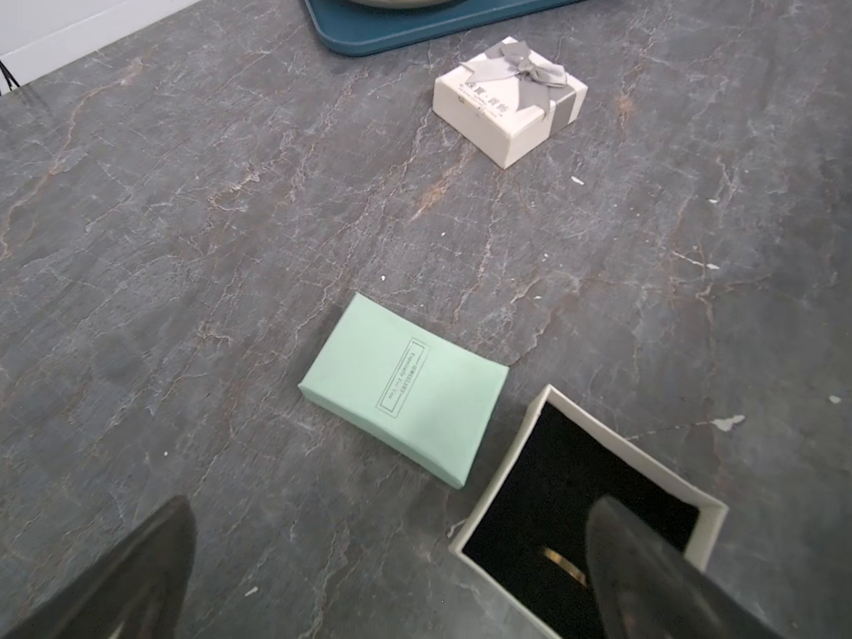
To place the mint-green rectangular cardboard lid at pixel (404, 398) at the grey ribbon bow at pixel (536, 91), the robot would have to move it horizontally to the right in the image.
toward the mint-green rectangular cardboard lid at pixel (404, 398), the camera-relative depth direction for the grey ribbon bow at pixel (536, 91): closer
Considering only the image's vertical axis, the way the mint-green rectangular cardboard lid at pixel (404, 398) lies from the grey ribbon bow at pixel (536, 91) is down.
